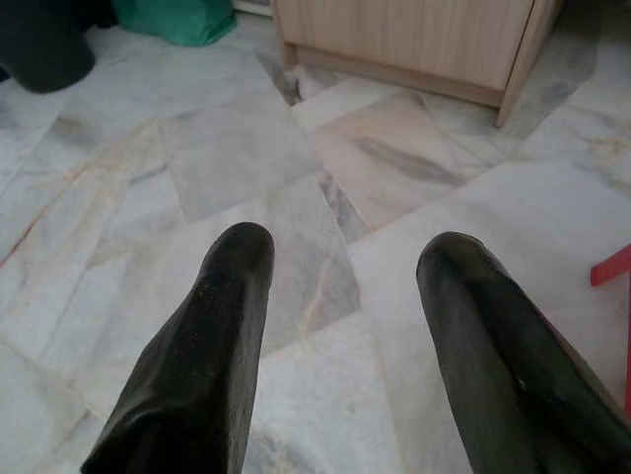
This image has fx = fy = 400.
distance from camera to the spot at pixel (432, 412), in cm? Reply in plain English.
The spot at pixel (432, 412) is at a depth of 58.8 centimeters.
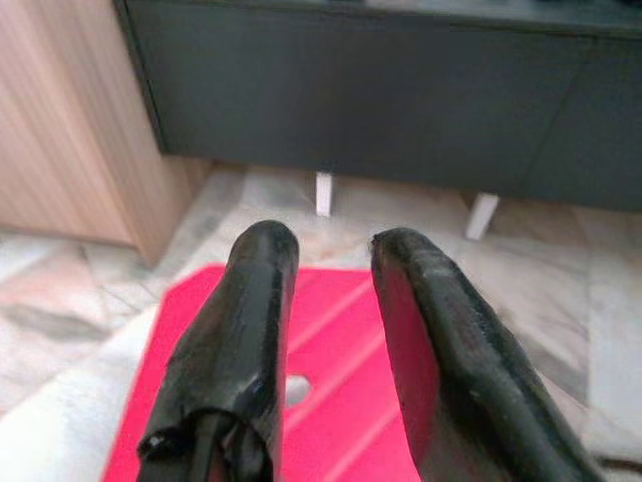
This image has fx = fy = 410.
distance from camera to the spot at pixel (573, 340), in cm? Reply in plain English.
The spot at pixel (573, 340) is at a depth of 87.2 centimeters.
